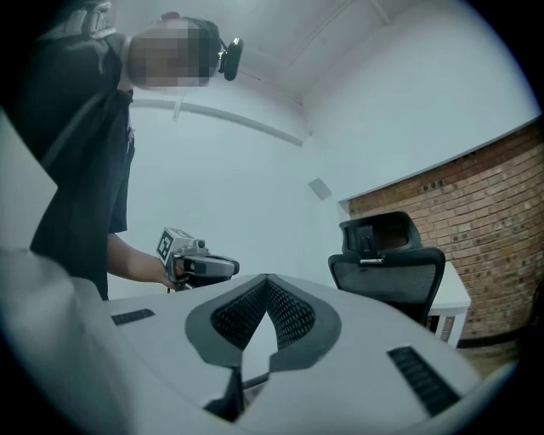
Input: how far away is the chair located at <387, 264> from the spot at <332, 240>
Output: 828 millimeters.
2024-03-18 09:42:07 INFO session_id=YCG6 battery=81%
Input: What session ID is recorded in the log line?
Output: The session ID recorded is YCG6.
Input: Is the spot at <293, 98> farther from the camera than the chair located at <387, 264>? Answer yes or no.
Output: Yes.
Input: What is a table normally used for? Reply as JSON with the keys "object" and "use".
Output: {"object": "table", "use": "holding things on a flat surface for work or eating"}
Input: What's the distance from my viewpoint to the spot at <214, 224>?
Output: 737 millimeters.
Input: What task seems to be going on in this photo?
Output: A person wearing head-mounted gear seems to be handling a hand-held gripper device, perhaps to record a demonstration.
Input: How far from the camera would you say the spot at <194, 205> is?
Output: 703 millimeters.
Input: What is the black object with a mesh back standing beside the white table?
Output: It is an office chair.
